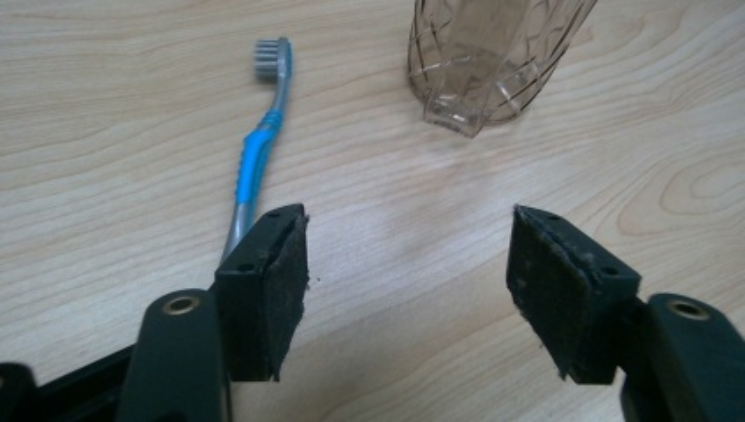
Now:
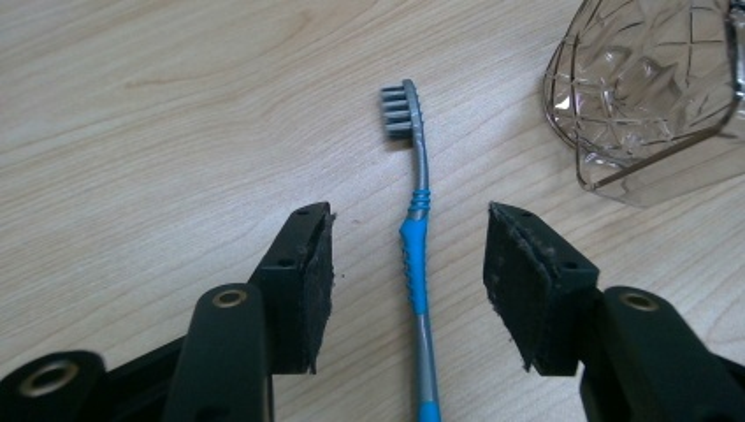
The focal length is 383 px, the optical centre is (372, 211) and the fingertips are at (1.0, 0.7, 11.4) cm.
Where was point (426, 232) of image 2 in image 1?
[268, 142]
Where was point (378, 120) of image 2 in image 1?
[253, 68]
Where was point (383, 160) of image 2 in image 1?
[249, 96]
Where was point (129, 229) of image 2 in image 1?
out of view
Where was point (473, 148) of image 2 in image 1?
[337, 97]
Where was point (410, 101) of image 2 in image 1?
[280, 49]
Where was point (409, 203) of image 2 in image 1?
[261, 119]
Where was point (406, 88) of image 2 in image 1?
[280, 41]
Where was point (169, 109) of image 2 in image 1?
[50, 37]
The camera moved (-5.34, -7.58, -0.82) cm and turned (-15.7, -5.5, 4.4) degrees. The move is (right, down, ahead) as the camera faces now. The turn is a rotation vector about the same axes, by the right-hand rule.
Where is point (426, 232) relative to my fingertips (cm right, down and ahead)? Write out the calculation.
In image 1: (268, 142)
Lens distortion: small
Without the rotation = (268, 142) rotated by (15.7, 5.5, -4.4) degrees = (290, 36)
Parallax in y = 36 - 232 = -196 px
Pixels from centre = 36 - 211 = -175 px
Depth = (focal length * move down - pixels from centre * move ahead) / parallax = (383 * (-7.58) - (-175) * (-0.82)) / (-196) = (-2903.14 - 143.5) / (-196) = -3046.64 / (-196) = 15.5 cm
Right of the camera = (x - centre x) * depth / focal length = (426 - 372) * 15.5 / 383 = 2.2 cm
Down from the camera = (y - centre y) * depth / focal length = (232 - 211) * 15.5 / 383 = 0.8 cm
Offset = (right, down, depth) - fingertips = (2.2, 0.8, 15.5) - (1.0, 0.7, 11.4) = (1.2, 0.1, 4.1) cm
Would the fingertips close on that exact spot? no
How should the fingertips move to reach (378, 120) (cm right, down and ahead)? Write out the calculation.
In image 1: (253, 68)
Lens distortion: small
Without the rotation = (253, 68) rotated by (15.7, 5.5, -4.4) degrees = (261, -52)
Parallax in y = -52 - 120 = -172 px
Pixels from centre = -52 - 211 = -263 px
Depth = (focal length * move down - pixels from centre * move ahead) / parallax = (383 * (-7.58) - (-263) * (-0.82)) / (-172) = (-2903.14 - 215.66) / (-172) = -3118.8 / (-172) = 18.1 cm
Right of the camera = (x - centre x) * depth / focal length = (378 - 372) * 18.1 / 383 = 0.3 cm
Down from the camera = (y - centre y) * depth / focal length = (120 - 211) * 18.1 / 383 = -4.3 cm
Offset = (right, down, depth) - fingertips = (0.3, -4.3, 18.1) - (1.0, 0.7, 11.4) = (-0.7, -5.0, 6.7) cm
Would the fingertips close on that exact spot? no
